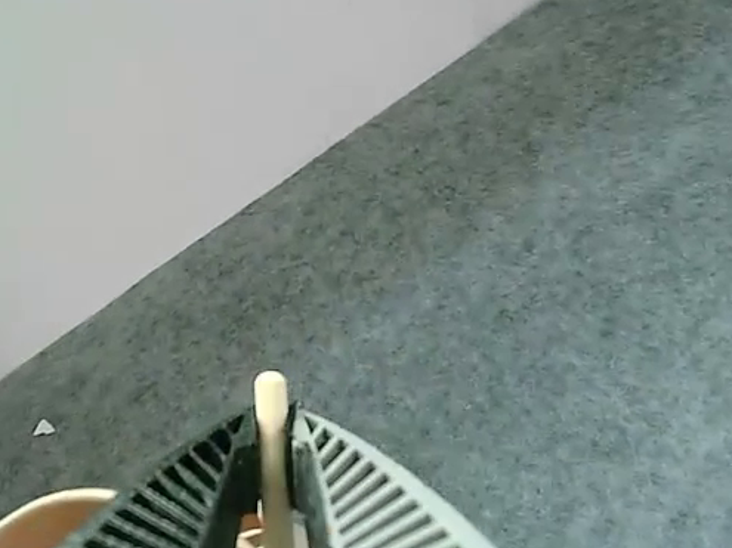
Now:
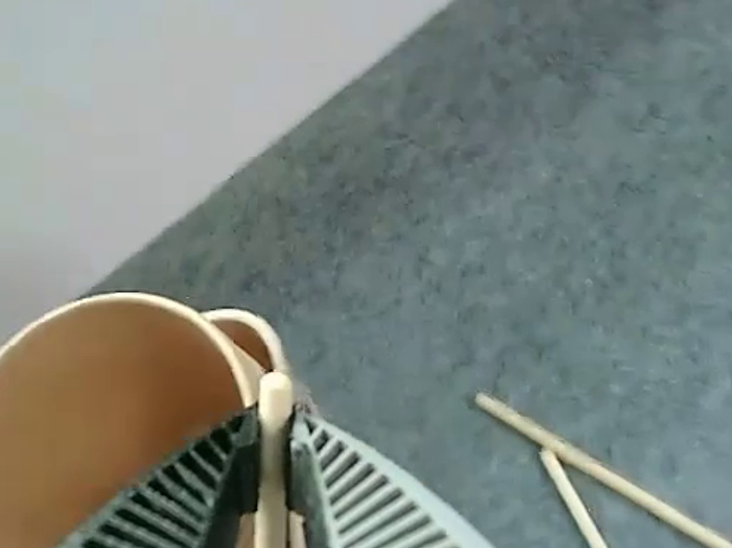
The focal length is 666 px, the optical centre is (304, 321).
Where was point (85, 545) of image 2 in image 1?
on the gripper
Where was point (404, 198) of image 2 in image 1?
[297, 313]
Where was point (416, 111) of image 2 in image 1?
[312, 230]
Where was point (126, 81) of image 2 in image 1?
[18, 194]
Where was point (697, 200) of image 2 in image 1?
[566, 328]
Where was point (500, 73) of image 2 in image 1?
[391, 198]
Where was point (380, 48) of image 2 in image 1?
[282, 168]
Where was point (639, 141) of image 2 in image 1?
[515, 269]
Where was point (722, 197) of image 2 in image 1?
[589, 326]
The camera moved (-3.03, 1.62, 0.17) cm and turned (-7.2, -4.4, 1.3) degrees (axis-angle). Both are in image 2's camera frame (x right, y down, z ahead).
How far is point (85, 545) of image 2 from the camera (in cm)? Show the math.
Same point in image 1: it moves with the camera, so can't triangulate
Depth by eye ≈ 9.2 cm
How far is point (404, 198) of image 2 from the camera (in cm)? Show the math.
Same point in image 1: (297, 313)
Lens distortion: small
Corrected for the turn = (297, 313) rotated by (7.2, 4.4, -1.3) degrees = (347, 228)
Shift in x = 347 - 404 = -57 px
Pixels from centre = 347 - 304 = 43 px
Depth = (focal length × move right - pixels from centre × move ahead) / shift = (666 × (-3.03) - 43 × 0.17) / (-57) = (-2017.98 - 7.31) / (-57) = -2025.29 / (-57) = 35.5 cm
